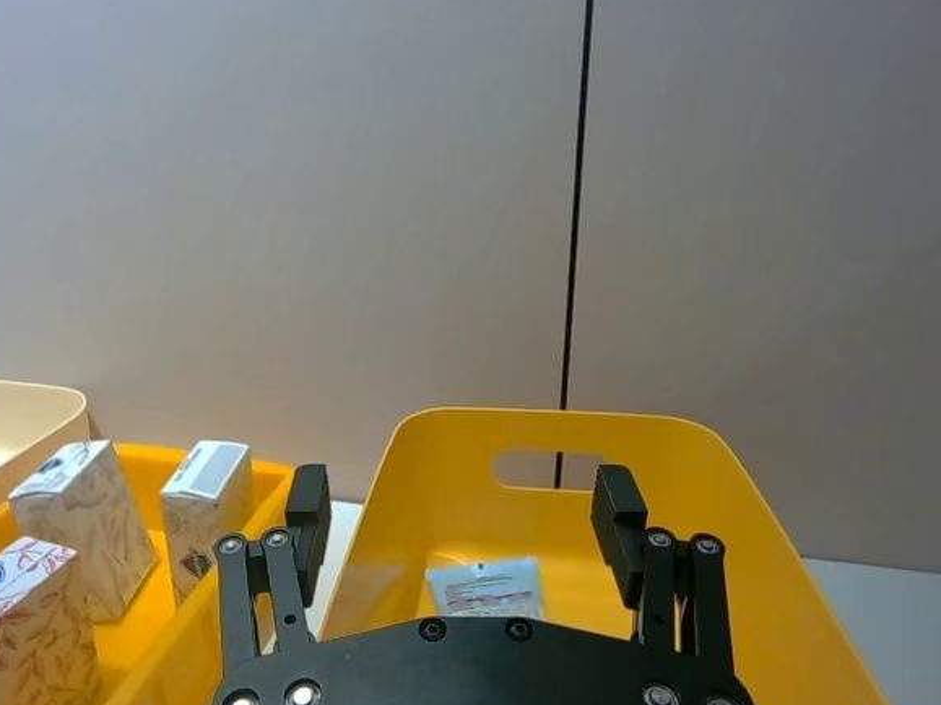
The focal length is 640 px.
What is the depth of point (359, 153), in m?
0.422
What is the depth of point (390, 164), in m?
0.420
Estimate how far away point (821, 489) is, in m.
0.436
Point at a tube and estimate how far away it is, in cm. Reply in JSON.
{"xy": [486, 588], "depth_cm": 42.6}
